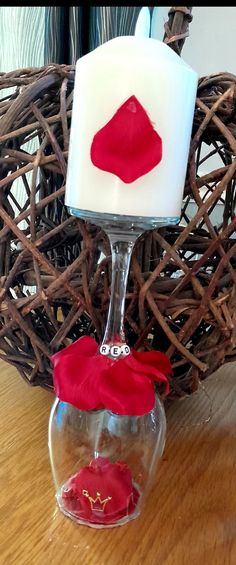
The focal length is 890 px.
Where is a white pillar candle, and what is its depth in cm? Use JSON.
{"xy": [157, 106], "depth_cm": 50.7}
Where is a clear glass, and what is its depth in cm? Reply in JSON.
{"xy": [106, 437], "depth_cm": 57.9}
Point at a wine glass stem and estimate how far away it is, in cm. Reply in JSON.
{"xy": [118, 286], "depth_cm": 55.8}
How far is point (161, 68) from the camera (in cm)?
50.3
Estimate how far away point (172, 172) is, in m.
0.52
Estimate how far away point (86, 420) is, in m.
0.58
